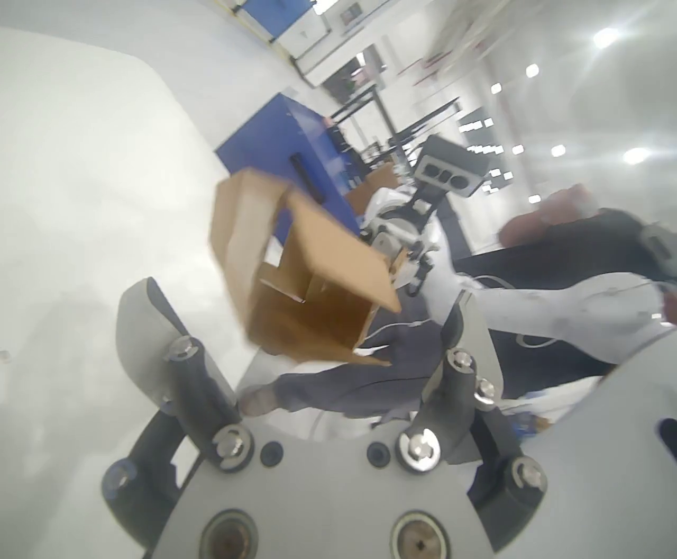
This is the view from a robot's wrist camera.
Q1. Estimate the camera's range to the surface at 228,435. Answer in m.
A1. 0.060

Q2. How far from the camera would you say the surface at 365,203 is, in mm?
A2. 809

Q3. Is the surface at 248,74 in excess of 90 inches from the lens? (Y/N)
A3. Y

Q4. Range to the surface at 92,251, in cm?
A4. 28.8

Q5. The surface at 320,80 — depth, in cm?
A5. 532.8

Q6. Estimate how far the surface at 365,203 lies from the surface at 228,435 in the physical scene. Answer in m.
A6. 0.812

